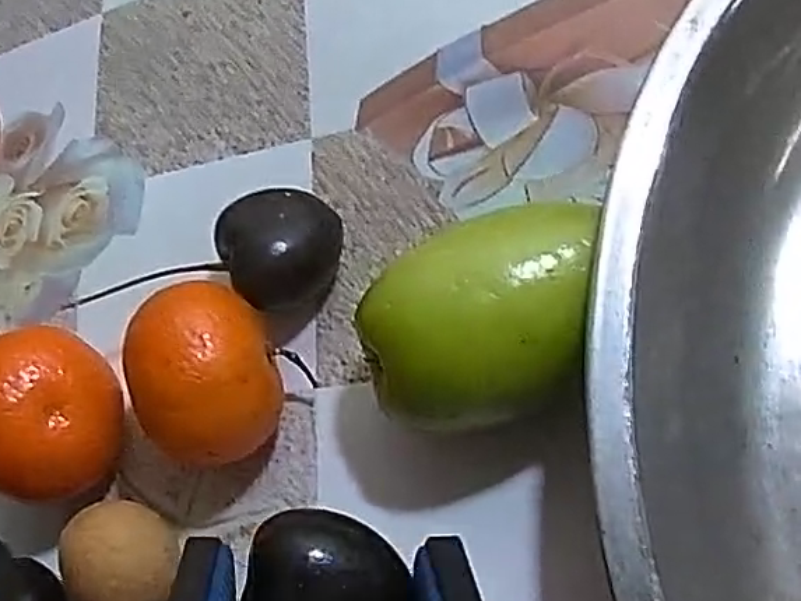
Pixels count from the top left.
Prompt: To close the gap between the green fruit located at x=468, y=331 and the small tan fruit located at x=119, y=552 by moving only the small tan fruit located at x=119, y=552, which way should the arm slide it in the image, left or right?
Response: right

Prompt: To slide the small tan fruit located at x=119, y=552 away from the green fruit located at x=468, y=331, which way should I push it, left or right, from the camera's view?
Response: left

